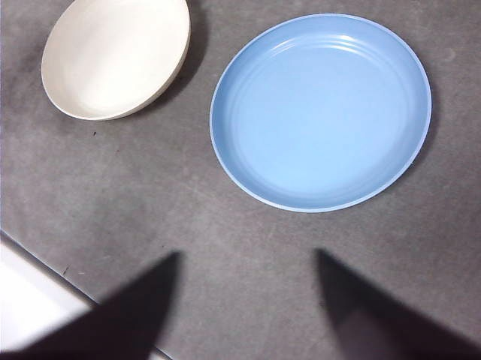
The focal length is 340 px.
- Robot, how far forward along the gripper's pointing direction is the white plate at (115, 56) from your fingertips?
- 33.8 cm
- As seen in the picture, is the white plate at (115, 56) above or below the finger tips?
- above
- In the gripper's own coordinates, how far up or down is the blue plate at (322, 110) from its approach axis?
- up by 1.4 cm
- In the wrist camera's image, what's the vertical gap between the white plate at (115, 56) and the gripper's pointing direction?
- up by 6.1 cm
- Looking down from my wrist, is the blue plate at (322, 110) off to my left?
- no
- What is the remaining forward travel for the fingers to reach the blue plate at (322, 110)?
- 23.2 cm
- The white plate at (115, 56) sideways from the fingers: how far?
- left by 16.0 cm
